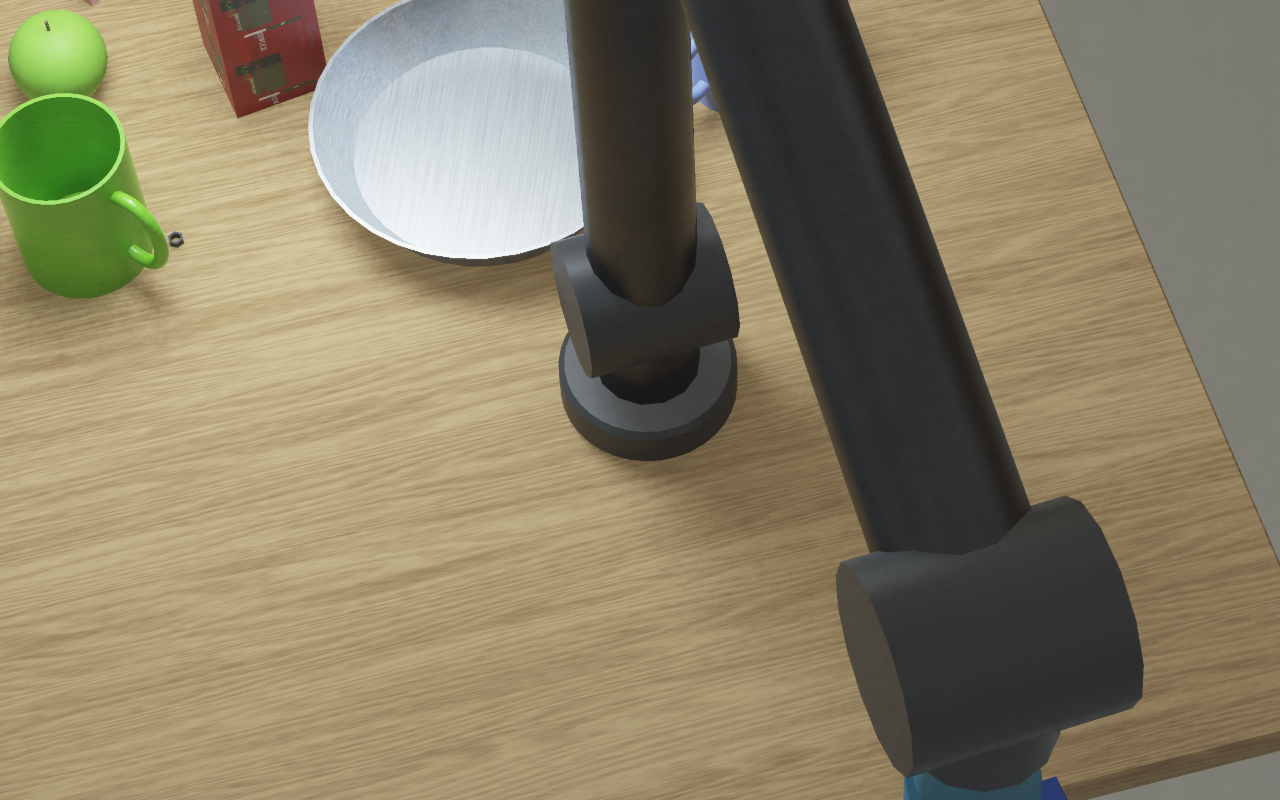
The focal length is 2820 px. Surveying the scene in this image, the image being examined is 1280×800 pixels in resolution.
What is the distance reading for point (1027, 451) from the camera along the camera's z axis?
1.856 meters

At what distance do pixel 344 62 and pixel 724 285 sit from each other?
39.3 cm

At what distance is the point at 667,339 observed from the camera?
176.1 cm

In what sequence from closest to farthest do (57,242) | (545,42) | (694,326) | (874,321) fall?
(874,321)
(694,326)
(57,242)
(545,42)

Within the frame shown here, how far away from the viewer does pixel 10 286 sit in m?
1.946

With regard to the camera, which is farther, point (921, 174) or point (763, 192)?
point (921, 174)

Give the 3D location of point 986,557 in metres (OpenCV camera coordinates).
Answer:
(0.137, 0.062, 1.113)

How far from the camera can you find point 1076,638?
110.2 centimetres

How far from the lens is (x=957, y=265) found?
193.4cm

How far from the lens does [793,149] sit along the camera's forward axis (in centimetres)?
117.0

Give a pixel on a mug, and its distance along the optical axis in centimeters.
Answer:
(85, 225), 187.1 centimeters

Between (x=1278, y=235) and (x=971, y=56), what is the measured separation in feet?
3.717

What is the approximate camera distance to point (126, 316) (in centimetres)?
193.1

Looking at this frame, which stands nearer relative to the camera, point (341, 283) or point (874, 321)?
point (874, 321)

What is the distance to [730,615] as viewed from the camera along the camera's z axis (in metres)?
1.799

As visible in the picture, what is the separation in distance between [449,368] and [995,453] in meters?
0.812

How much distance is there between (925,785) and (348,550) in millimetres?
690

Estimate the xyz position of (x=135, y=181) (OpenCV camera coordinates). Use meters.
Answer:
(-0.341, -0.148, 1.901)
